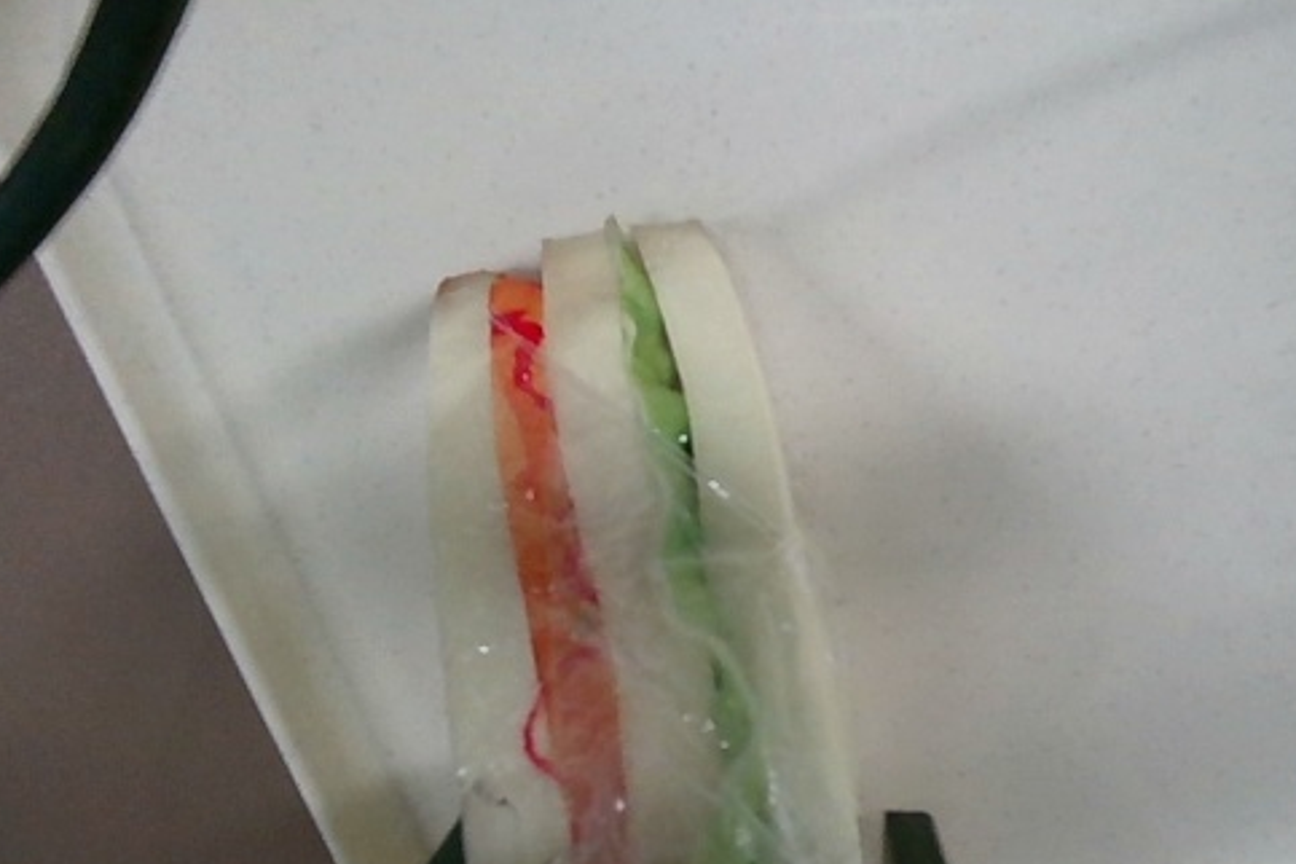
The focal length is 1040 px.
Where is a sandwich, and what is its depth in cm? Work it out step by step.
Position in the image: (626, 642)
Edges: (448, 710), (833, 674)
Apparent size = √((833 − 448)² + (710 − 674)²) = 387 px
True size ≈ 4.8 cm
Distance from the camera = focal length × true size ÷ apparent size = 1040 × 4.8 ÷ 387 = 12.9 cm
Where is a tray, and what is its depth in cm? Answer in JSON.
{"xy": [1203, 376], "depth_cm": 17.1}
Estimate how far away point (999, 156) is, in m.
0.164
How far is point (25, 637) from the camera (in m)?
0.203
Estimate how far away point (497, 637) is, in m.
0.131
